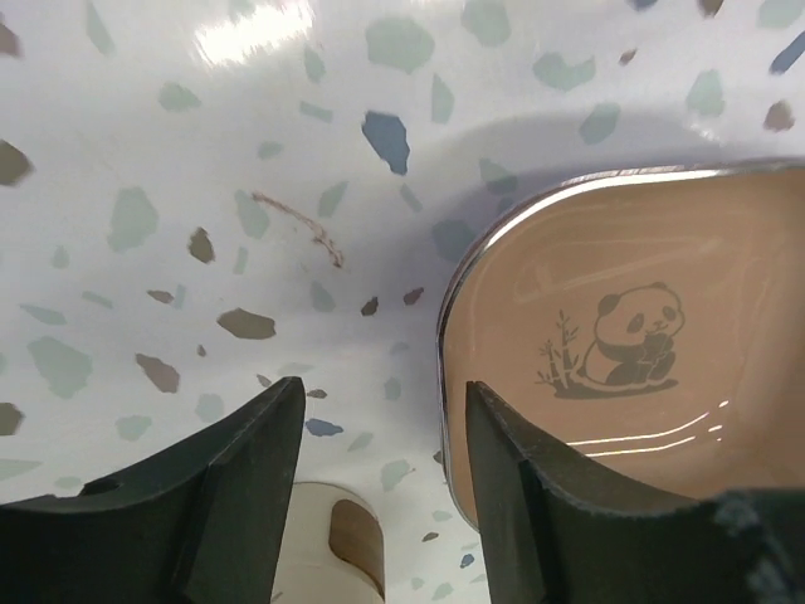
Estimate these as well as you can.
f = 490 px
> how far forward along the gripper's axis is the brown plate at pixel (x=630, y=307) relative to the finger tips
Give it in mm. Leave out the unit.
39
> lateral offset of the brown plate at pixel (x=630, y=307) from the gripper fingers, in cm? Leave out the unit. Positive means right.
+9.0
